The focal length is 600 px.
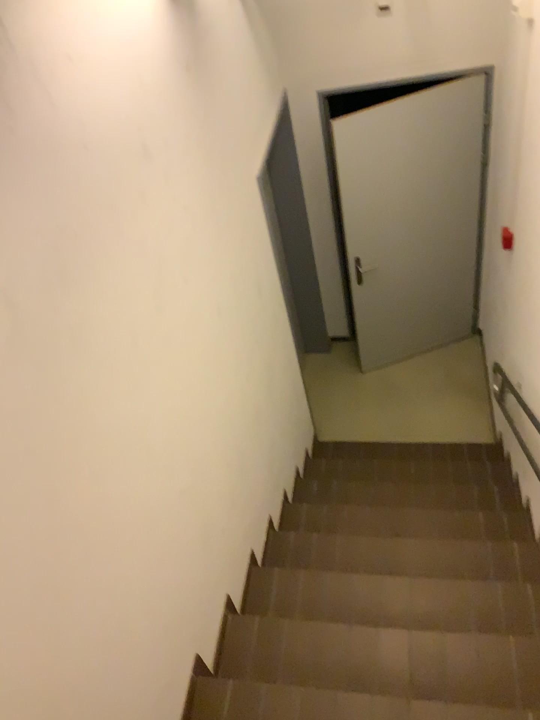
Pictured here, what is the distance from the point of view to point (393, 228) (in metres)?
3.80

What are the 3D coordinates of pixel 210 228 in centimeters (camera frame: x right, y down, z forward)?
(-20, -44, 210)

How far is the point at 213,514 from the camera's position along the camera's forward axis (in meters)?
2.02

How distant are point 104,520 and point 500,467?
2.81 m

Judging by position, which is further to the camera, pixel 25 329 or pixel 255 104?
pixel 255 104

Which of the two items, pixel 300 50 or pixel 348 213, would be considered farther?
pixel 348 213

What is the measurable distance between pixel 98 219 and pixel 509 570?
2.14 metres

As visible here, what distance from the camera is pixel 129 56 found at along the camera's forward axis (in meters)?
1.53

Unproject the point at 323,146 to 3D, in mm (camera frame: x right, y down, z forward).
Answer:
(345, -1296, 3756)

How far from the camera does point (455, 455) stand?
3.78 m

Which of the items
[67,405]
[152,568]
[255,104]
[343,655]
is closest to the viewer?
[67,405]

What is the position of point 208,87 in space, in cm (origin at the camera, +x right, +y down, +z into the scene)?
(-21, -93, 210)

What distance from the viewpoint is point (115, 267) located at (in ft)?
4.69

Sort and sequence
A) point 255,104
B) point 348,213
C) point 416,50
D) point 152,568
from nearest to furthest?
point 152,568 < point 255,104 < point 416,50 < point 348,213

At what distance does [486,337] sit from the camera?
4.25 meters

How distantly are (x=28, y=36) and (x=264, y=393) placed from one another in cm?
180

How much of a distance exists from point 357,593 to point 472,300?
2707 mm

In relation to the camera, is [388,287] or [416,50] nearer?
[416,50]

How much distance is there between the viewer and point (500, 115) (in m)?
3.22

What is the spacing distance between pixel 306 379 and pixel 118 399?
10.9ft

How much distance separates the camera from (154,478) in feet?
5.20

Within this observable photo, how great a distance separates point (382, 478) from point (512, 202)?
1.69m

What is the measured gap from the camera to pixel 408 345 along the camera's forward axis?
453 cm
